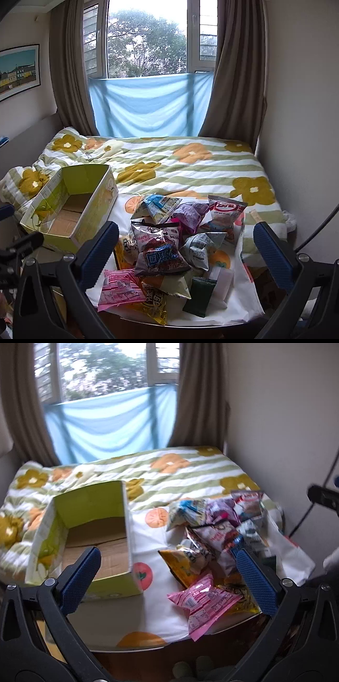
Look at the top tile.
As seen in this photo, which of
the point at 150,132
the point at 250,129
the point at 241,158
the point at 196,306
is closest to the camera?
the point at 196,306

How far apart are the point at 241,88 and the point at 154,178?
996 millimetres

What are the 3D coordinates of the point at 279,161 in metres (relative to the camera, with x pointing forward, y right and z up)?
(0.891, 0.743, 0.067)

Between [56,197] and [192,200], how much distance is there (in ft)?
1.670

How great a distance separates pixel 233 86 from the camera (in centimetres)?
113.3

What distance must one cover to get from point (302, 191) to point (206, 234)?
0.684m

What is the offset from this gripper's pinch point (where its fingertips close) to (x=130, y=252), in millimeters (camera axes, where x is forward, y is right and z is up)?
(183, -102, -137)

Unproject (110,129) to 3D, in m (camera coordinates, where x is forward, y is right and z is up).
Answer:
(1.670, -0.665, 0.451)

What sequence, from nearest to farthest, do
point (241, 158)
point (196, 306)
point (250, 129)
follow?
point (196, 306), point (241, 158), point (250, 129)

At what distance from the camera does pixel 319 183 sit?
478mm

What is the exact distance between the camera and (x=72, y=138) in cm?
129.9

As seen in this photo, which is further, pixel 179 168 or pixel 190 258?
pixel 179 168

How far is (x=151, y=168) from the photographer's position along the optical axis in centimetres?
103.4

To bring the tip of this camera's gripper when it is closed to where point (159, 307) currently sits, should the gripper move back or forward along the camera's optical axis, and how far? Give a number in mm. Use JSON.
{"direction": "forward", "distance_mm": 90}

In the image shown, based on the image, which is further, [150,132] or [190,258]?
[150,132]

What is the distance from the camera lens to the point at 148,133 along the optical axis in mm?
1664

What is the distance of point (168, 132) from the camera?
5.375 feet

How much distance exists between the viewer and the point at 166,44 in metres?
1.107

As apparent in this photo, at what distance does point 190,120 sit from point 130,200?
3.988 feet

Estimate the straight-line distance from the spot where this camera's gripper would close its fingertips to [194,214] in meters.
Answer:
0.280

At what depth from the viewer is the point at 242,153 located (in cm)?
110.7

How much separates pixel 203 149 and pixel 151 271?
102.9 cm

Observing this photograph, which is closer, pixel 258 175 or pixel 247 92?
pixel 258 175

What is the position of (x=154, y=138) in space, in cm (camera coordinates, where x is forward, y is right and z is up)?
(136.8, -13.4, 26.6)

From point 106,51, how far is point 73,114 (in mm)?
740

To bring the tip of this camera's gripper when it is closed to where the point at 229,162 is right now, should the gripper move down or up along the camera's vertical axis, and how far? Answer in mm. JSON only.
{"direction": "up", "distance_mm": 94}

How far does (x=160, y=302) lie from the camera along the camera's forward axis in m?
0.228
